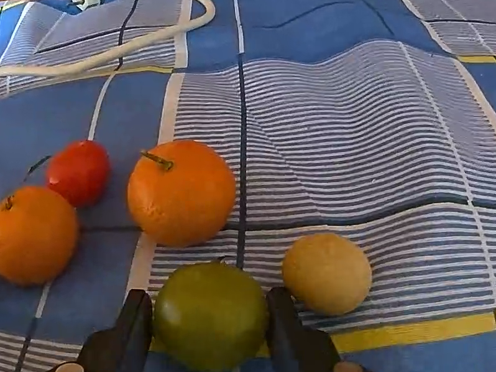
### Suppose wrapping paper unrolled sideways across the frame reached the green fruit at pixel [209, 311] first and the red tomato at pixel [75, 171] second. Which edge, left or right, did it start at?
right

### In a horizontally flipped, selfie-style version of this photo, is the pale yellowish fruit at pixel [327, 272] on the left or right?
left

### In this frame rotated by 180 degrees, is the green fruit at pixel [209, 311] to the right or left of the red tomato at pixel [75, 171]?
left

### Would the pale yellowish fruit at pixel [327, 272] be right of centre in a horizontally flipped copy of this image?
no

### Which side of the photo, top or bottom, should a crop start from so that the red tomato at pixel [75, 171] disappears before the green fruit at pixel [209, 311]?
top

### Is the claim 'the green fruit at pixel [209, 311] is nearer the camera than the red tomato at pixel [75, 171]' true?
yes

